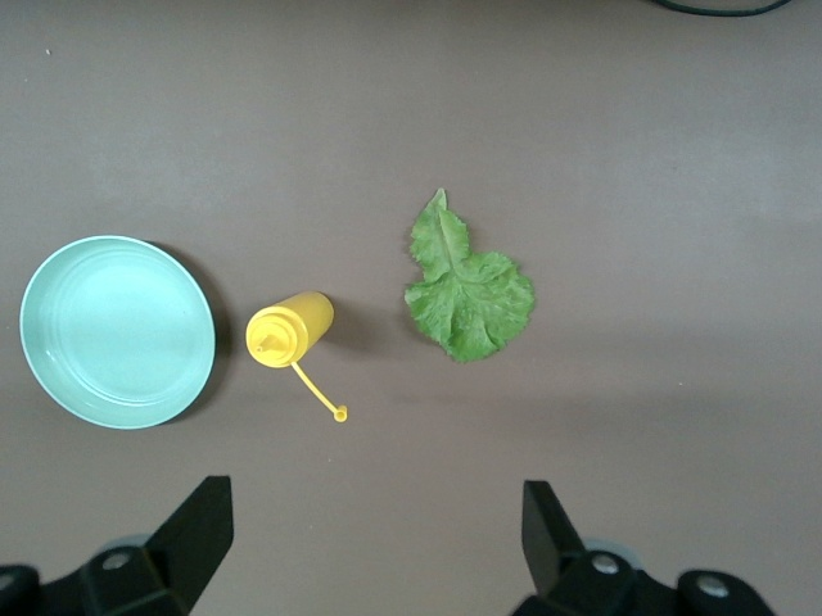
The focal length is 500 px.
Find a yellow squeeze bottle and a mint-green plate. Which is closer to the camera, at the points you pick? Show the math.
Yellow squeeze bottle: pixel (287, 327), depth ≈ 36.6 cm
Mint-green plate: pixel (116, 317), depth ≈ 51.2 cm
Comparison: 36.6 < 51.2
Closer: yellow squeeze bottle
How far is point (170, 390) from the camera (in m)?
0.52
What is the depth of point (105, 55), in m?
0.48
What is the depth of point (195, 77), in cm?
48.1
